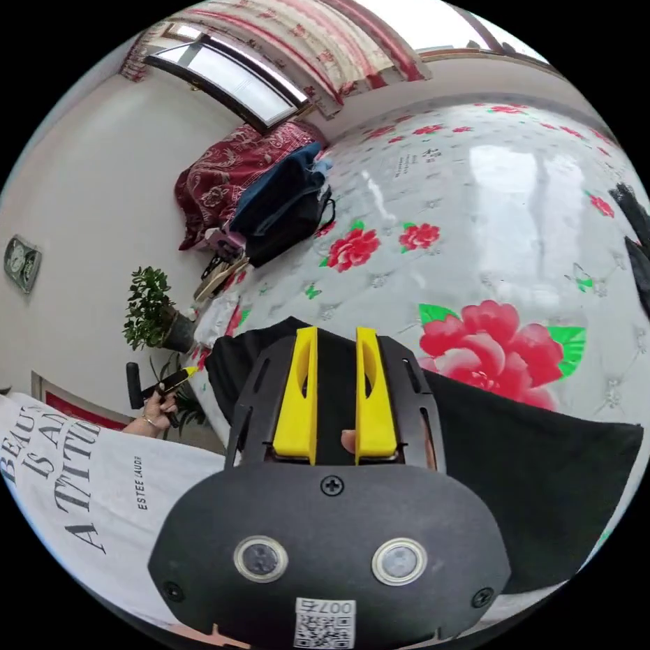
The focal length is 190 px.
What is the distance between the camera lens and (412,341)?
0.257 metres

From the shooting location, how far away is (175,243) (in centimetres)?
106.8

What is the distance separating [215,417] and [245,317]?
0.327m

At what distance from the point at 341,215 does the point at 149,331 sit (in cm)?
97.8

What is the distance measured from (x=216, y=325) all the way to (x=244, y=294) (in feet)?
0.530

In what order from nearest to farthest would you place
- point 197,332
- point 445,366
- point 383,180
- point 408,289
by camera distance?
point 445,366
point 408,289
point 383,180
point 197,332

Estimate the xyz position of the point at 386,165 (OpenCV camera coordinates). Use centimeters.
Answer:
(22.0, -57.6, 54.9)

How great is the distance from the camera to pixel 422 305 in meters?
0.271

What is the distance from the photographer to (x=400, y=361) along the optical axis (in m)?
0.089

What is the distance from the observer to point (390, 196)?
443mm

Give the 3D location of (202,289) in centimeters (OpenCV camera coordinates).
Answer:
(-70.4, -20.9, 98.5)

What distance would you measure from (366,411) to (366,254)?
0.381 m

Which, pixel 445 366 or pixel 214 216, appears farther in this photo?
pixel 214 216

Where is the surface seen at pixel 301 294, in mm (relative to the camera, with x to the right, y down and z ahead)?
(-58, -73, 471)

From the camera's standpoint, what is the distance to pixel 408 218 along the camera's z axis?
369 mm

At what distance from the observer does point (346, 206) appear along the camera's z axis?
21.75 inches

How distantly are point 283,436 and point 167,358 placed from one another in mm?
1413

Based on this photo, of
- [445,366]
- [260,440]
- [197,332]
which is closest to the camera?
[260,440]

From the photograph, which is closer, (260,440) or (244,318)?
(260,440)

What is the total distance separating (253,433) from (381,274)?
342 millimetres

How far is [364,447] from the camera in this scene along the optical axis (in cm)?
5.6

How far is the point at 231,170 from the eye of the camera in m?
0.872

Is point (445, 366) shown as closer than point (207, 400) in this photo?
Yes
